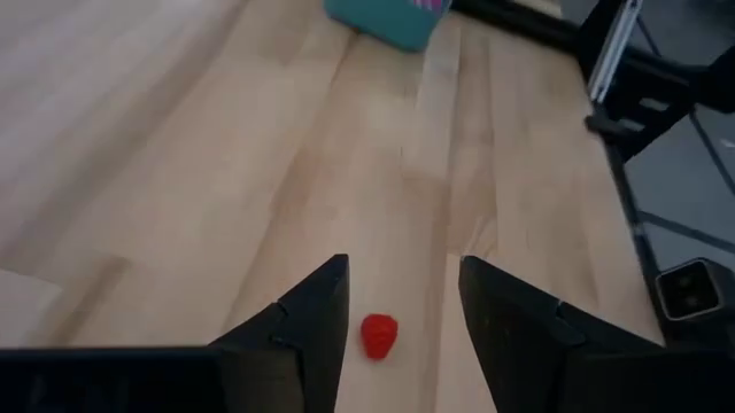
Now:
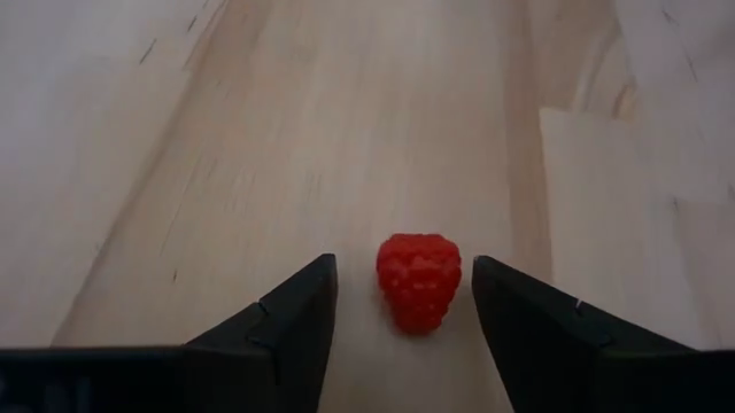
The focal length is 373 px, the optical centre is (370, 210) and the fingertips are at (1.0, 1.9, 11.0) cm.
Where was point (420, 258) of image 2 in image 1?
[381, 326]
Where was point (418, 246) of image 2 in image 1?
[380, 320]
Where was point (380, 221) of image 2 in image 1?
[364, 304]
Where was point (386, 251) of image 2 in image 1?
[366, 322]
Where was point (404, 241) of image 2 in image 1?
[375, 318]
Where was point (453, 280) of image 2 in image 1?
[394, 335]
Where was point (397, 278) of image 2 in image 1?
[370, 334]
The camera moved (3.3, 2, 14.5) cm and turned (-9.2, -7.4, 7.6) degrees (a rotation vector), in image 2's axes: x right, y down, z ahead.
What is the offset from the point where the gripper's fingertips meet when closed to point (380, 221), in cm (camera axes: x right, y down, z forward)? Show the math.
In image 1: (364, 304)
Lens distortion: small
Corrected for the turn = (364, 304) rotated by (9.2, 7.4, -7.6) degrees = (420, 240)
Parallax in x = 420 − 380 = 40 px
Pixels from centre = 420 − 370 = 50 px
Depth = (focal length × move right − pixels from centre × move ahead) / parallax = (373 × 3.3 − 50 × 14.5) / 40 = (1230.9 − 725) / 40 = 505.9 / 40 = 12.6 cm
Right of the camera = (x − centre x) × depth / focal length = (380 − 370) × 12.6 / 373 = 0.3 cm
Down from the camera = (y − centre y) × depth / focal length = (221 − 210) × 12.6 / 373 = 0.4 cm
From the fingertips = (right, down, depth) − fingertips = (0.3, 0.4, 12.6) − (1.0, 1.9, 11.0) = (-0.7, -1.5, 1.6) cm
Between the fingers? no
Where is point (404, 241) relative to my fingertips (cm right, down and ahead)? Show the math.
In image 1: (375, 318)
Lens distortion: small
Corrected for the turn = (375, 318) rotated by (9.2, 7.4, -7.6) degrees = (433, 252)
Parallax in x = 433 − 404 = 29 px
Pixels from centre = 433 − 370 = 63 px
Depth = (focal length × move right − pixels from centre × move ahead) / parallax = (373 × 3.3 − 63 × 14.5) / 29 = (1230.9 − 913.5) / 29 = 317.4 / 29 = 10.9 cm
Right of the camera = (x − centre x) × depth / focal length = (404 − 370) × 10.9 / 373 = 1.0 cm
Down from the camera = (y − centre y) × depth / focal length = (241 − 210) × 10.9 / 373 = 0.9 cm
From the fingertips = (right, down, depth) − fingertips = (1.0, 0.9, 10.9) − (1.0, 1.9, 11.0) = (0.0, -1.0, -0.1) cm
Between the fingers? yes
